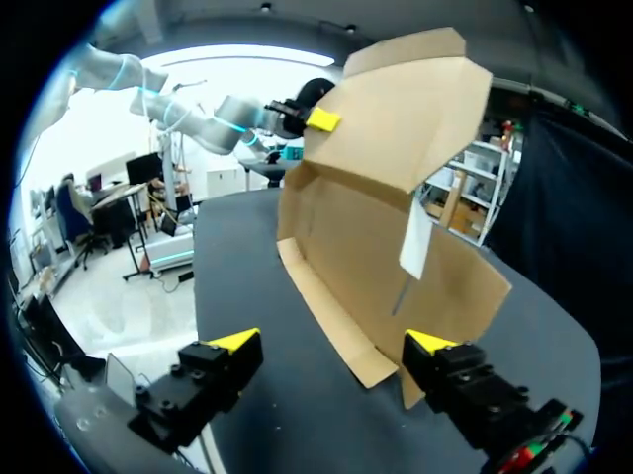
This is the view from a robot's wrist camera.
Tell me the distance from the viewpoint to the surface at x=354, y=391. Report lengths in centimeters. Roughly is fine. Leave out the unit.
16
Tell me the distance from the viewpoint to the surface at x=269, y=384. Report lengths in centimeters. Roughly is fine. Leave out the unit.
16
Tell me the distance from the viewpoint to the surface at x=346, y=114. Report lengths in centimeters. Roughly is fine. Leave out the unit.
19
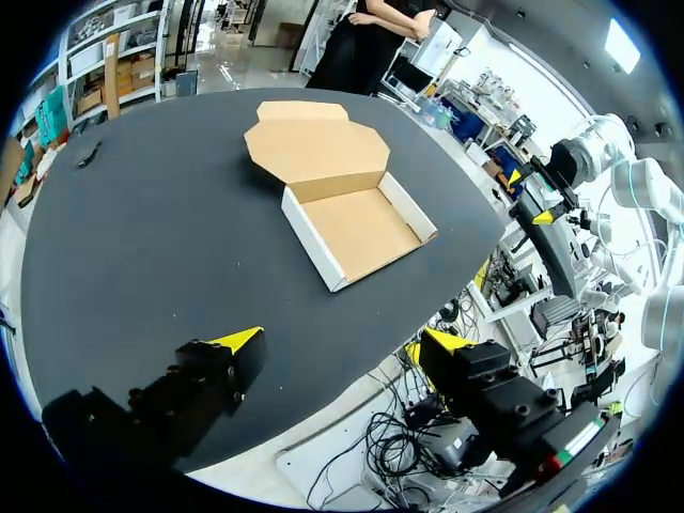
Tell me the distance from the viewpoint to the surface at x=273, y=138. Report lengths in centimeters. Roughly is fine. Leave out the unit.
29
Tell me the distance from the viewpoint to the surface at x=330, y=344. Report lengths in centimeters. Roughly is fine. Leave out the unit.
24
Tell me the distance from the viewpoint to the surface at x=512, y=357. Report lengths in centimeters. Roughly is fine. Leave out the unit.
138
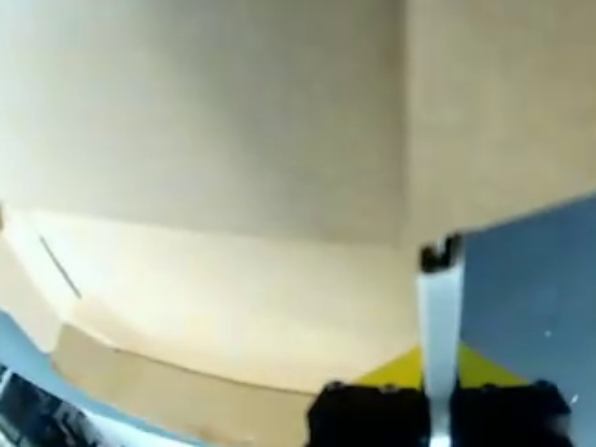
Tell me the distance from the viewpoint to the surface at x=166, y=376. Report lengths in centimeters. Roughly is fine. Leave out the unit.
20
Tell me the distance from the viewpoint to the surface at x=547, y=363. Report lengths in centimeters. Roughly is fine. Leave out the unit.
14
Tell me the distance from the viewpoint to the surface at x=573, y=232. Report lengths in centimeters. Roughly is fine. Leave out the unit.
11
